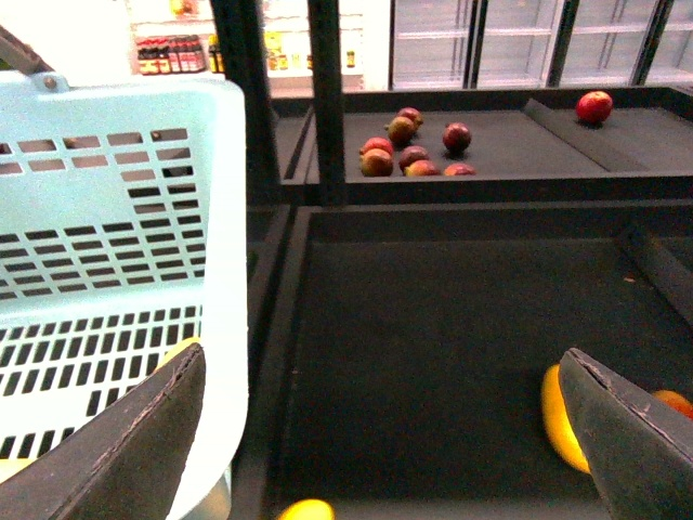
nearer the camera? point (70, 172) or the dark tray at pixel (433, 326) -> point (70, 172)
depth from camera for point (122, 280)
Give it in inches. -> 15.6in
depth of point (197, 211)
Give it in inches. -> 14.4in
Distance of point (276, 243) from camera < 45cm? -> nope
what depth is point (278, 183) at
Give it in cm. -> 86.2cm
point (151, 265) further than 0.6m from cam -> nope
